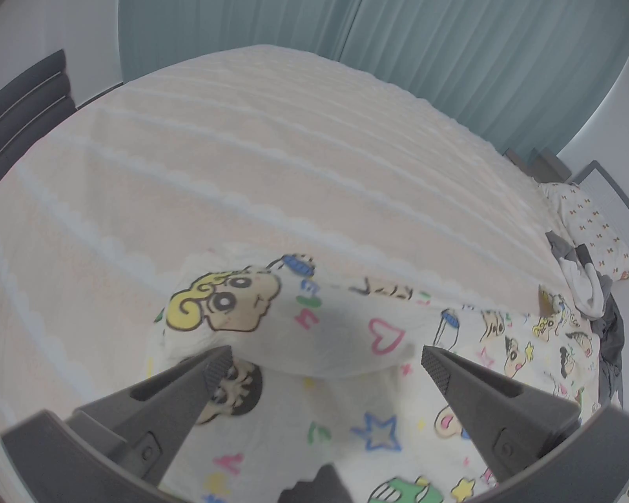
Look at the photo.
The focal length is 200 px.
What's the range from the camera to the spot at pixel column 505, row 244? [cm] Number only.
23.6
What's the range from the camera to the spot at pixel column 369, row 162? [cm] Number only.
23.1
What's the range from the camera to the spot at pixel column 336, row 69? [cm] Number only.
57.0
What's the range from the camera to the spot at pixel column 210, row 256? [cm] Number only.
11.4
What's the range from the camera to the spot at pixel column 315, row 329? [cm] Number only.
10.4
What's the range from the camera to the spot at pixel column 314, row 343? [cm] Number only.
10.0
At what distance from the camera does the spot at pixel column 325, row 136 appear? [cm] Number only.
23.9
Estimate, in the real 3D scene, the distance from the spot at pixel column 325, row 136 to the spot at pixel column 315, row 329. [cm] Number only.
23.2
